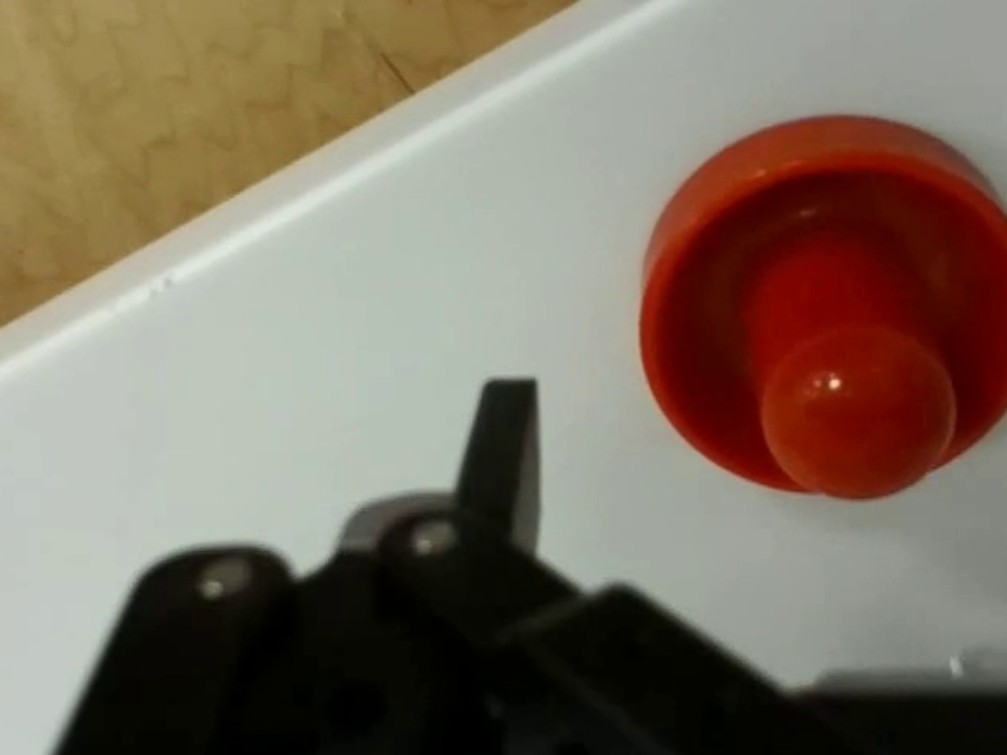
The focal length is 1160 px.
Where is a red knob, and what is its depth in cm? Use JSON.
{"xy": [836, 269], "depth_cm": 20.8}
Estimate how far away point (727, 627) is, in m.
0.277
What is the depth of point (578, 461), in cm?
25.2
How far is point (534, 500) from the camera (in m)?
0.145
